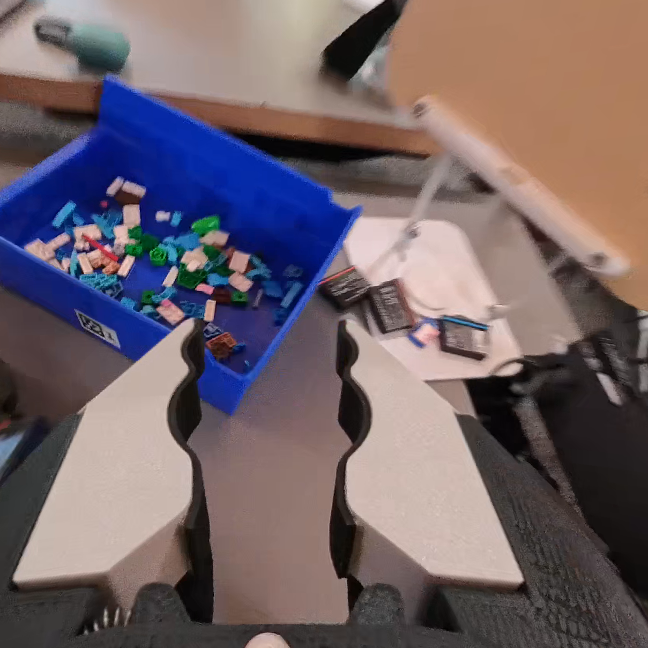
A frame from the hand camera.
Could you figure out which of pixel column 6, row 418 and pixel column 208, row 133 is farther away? pixel column 208, row 133
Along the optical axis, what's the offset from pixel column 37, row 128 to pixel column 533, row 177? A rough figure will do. roughly -12 centimeters
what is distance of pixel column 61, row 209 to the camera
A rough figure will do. roughly 42 centimeters
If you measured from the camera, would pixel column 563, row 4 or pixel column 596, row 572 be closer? pixel column 596, row 572
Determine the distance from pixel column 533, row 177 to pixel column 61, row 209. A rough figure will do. roughly 43 centimeters
